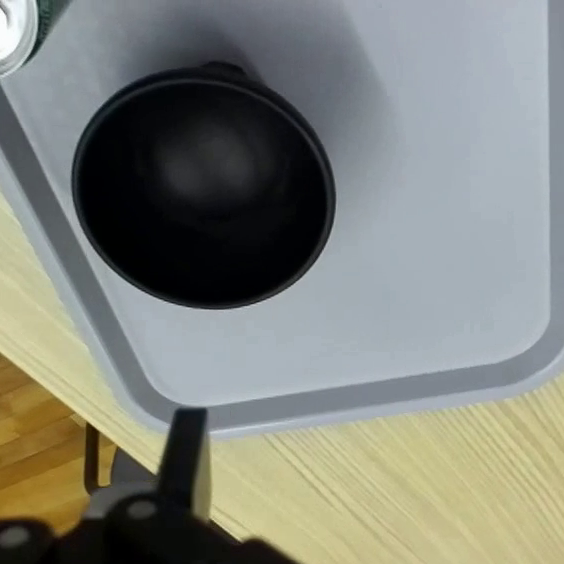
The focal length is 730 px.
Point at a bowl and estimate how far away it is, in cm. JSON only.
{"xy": [201, 191], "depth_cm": 38.5}
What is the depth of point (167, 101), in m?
0.35
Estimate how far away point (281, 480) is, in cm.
57.0
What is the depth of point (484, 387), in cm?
47.5
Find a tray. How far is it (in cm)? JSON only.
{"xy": [453, 260], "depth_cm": 42.8}
